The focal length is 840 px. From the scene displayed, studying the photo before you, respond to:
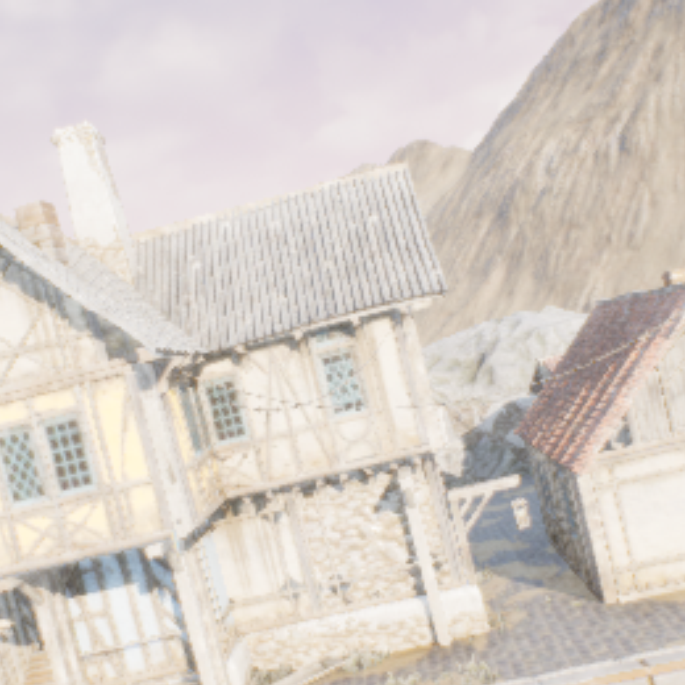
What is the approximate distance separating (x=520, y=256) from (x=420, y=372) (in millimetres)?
62087

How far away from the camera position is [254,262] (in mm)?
18046

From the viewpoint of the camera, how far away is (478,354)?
40.1m

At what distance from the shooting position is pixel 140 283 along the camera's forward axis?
18.3 m

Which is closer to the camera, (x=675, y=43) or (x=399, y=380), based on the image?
(x=399, y=380)

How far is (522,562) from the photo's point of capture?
2148cm

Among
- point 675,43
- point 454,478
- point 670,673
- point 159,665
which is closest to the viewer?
point 670,673

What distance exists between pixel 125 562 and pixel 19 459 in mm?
3336

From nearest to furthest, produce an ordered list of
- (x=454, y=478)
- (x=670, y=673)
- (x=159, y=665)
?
1. (x=670, y=673)
2. (x=159, y=665)
3. (x=454, y=478)

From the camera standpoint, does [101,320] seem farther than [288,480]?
No

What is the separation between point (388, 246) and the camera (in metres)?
17.6

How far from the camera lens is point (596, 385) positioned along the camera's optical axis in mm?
18852

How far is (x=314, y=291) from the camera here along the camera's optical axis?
1712 centimetres

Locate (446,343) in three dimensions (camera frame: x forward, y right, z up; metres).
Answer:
(42.83, 5.18, -0.24)

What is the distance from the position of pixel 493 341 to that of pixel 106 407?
2963 cm

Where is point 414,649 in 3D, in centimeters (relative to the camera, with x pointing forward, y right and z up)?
(1712, 148, -643)

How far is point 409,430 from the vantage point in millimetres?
16918

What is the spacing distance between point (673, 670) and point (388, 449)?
645 centimetres

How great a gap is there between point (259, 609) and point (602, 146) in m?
68.1

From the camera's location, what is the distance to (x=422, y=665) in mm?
16188

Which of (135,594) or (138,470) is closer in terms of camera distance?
(138,470)

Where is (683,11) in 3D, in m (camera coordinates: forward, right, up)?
(82.53, 31.79, 30.55)

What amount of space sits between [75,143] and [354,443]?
8.82m
